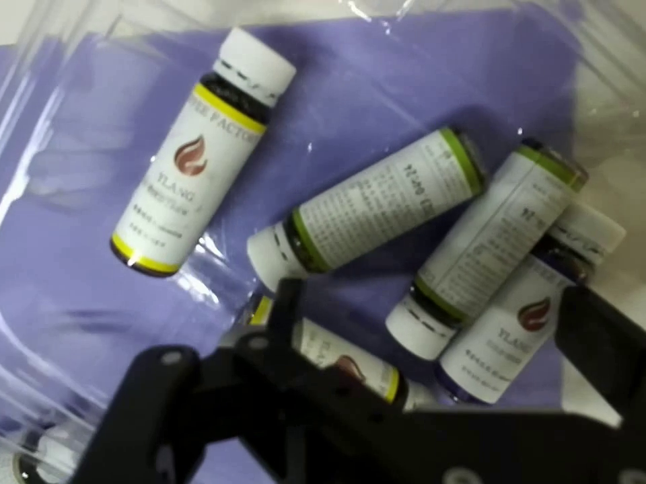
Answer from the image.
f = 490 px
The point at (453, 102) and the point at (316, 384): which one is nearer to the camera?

the point at (316, 384)

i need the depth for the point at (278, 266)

6.5 inches

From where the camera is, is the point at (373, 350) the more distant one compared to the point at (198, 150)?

yes

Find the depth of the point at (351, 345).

6.9 inches

